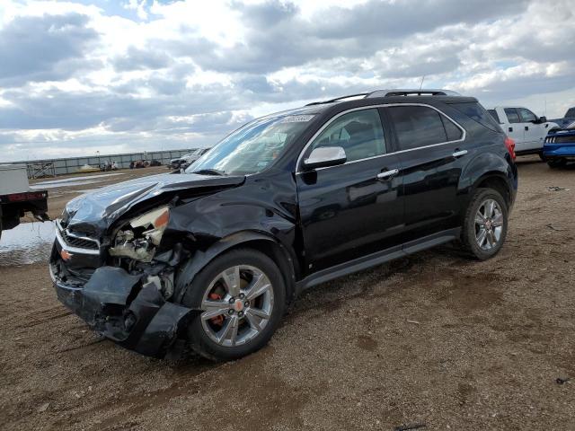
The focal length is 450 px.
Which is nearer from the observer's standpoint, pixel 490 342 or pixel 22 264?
pixel 490 342

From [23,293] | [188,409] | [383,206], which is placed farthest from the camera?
[23,293]

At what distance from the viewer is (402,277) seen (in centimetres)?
483

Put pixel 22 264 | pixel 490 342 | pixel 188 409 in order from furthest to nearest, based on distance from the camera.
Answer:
1. pixel 22 264
2. pixel 490 342
3. pixel 188 409

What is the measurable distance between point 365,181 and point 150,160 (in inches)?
2603

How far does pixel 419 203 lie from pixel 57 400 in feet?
11.1

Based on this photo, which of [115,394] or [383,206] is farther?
[383,206]

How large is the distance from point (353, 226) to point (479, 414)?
69.7 inches

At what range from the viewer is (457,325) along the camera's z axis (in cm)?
358

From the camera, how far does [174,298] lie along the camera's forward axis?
295 cm

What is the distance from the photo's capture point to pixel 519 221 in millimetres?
7090

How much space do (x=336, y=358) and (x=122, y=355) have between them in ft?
5.60

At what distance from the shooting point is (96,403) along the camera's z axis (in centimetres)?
291

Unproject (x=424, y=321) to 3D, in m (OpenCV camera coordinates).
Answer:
(1.14, 0.87, 3.73)

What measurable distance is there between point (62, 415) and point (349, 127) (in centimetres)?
309

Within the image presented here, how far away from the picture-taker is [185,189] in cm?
313

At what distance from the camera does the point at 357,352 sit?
3.28 metres

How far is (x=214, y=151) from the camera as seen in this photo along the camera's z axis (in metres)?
4.68

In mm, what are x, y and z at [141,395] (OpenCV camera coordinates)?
(-962, 1187, 2963)

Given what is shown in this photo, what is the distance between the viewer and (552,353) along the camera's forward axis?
3035mm

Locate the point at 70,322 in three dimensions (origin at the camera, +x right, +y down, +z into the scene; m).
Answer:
(-2.10, 1.04, 4.34)

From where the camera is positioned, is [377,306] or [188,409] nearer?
[188,409]

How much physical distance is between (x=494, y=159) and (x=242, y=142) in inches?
111
